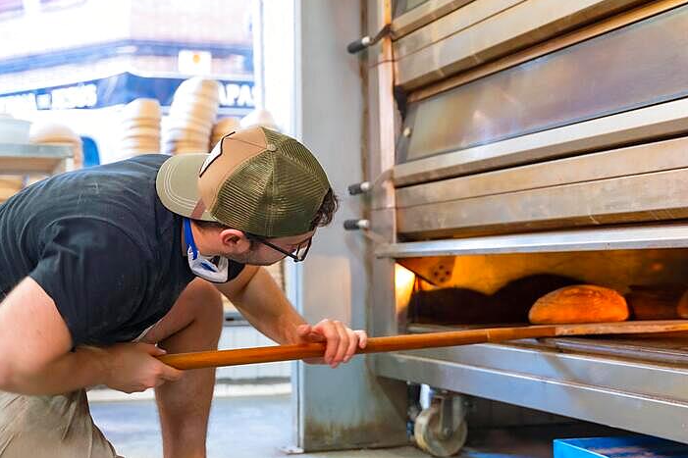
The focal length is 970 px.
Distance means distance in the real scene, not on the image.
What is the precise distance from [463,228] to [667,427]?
919 mm

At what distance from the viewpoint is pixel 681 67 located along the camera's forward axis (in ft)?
5.77

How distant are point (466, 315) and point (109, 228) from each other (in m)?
1.65

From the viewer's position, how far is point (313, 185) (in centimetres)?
156

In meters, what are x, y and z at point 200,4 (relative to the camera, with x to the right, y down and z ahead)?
(-0.83, -1.30, 5.62)

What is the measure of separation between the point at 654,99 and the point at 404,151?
45.9 inches

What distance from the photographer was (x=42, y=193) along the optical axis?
1.66 m

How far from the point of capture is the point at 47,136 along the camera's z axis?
178 inches

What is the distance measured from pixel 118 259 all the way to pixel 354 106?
5.53 feet

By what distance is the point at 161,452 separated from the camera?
3129mm

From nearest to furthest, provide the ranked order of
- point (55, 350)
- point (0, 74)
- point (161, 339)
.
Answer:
point (55, 350) → point (161, 339) → point (0, 74)

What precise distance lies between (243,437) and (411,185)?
1127 mm

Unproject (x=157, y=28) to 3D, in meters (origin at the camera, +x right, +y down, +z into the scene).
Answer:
(-1.08, -1.16, 5.61)

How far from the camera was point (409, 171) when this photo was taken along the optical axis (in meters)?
2.78

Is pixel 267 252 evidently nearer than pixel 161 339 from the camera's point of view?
Yes

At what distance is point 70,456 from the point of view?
1710mm

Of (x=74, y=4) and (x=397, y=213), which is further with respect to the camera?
(x=74, y=4)

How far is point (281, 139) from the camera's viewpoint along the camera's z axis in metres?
1.58

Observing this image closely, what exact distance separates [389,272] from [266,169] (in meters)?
1.45

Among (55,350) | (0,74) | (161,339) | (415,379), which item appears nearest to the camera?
(55,350)

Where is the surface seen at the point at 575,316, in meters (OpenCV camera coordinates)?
(0.59, 0.22, 2.47)

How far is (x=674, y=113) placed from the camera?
172 cm

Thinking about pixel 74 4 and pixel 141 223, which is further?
pixel 74 4
